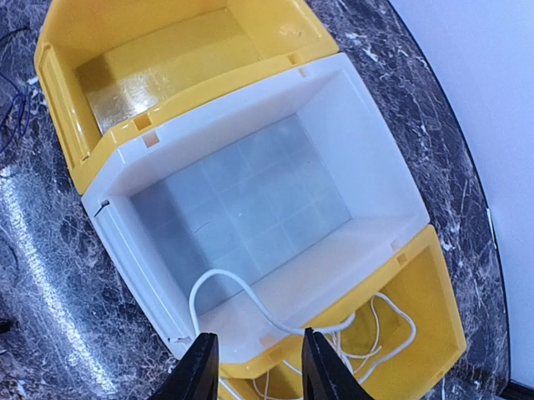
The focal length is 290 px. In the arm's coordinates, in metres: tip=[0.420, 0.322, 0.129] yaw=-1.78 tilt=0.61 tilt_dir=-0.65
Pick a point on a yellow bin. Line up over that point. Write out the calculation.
Yellow bin: pixel (123, 67)
Where the gripper would land: (217, 286)
Gap right in the picture: about -0.080 m
Gap up in the picture: about 0.167 m
Picture right, in the arm's axes = (cos(yaw), sin(yaw)) = (cos(-1.78), sin(-1.78)) = (-0.208, -0.978)
Picture up, in the arm's axes = (-sin(yaw), cos(yaw)) = (0.978, -0.208)
Move = gap right * picture right + gap up * picture up = -0.080 * (-0.208, -0.978) + 0.167 * (0.978, -0.208) = (0.180, 0.044) m
Target = tip + move = (0.420, 0.322) + (0.180, 0.044) = (0.600, 0.366) m
Distance to move = sqrt(0.180^2 + 0.044^2) = 0.185 m
Lined up before the move (within 0.02 m)? 0.185 >= 0.02, so no
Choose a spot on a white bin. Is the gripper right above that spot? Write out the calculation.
White bin: pixel (280, 185)
Where the gripper would land: (217, 286)
Gap right in the picture: about 0.048 m
Gap up in the picture: about 0.076 m
Picture right, in the arm's axes = (cos(yaw), sin(yaw)) = (cos(-1.78), sin(-1.78)) = (-0.208, -0.978)
Picture up, in the arm's axes = (-sin(yaw), cos(yaw)) = (0.978, -0.208)
Move = gap right * picture right + gap up * picture up = 0.048 * (-0.208, -0.978) + 0.076 * (0.978, -0.208) = (0.064, -0.063) m
Target = tip + move = (0.420, 0.322) + (0.064, -0.063) = (0.484, 0.259) m
Distance to move = sqrt(0.064^2 + (-0.063)^2) = 0.090 m
Lined up (within 0.02 m)? 0.090 >= 0.02, so no
